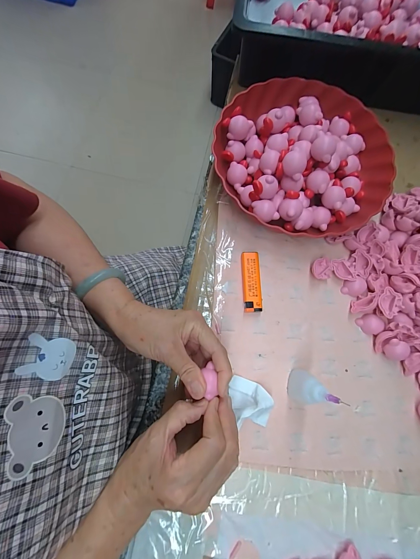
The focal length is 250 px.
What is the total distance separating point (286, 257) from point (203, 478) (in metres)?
0.269

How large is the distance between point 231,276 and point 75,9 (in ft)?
7.698

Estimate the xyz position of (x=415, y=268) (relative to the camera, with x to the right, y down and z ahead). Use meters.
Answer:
(0.282, -0.014, 0.339)

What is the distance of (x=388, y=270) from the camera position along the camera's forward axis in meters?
0.334

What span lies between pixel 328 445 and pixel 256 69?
0.542m

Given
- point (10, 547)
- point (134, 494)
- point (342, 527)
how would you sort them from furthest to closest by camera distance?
point (342, 527) → point (134, 494) → point (10, 547)

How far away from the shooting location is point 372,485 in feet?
0.937

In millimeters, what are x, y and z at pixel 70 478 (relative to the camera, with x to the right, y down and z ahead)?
(-112, 160, 199)

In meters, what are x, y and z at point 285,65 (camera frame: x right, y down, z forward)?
(0.114, -0.322, 0.371)

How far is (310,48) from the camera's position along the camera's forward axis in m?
0.341

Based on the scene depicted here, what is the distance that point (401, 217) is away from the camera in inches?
13.80

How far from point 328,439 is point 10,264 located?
0.372 m

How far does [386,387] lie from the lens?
31.5 cm

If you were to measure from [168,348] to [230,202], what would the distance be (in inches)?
8.98

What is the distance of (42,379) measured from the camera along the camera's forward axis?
18.8cm

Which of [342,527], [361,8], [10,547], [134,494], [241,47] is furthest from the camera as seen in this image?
[361,8]

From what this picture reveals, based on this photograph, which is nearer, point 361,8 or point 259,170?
point 259,170

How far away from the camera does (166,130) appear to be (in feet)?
5.765

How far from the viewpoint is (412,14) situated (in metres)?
0.470

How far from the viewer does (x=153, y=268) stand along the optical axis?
445mm

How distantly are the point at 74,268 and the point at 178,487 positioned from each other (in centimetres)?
22.6

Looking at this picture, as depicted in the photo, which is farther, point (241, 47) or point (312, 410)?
point (241, 47)

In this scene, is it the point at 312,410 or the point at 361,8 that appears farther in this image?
the point at 361,8
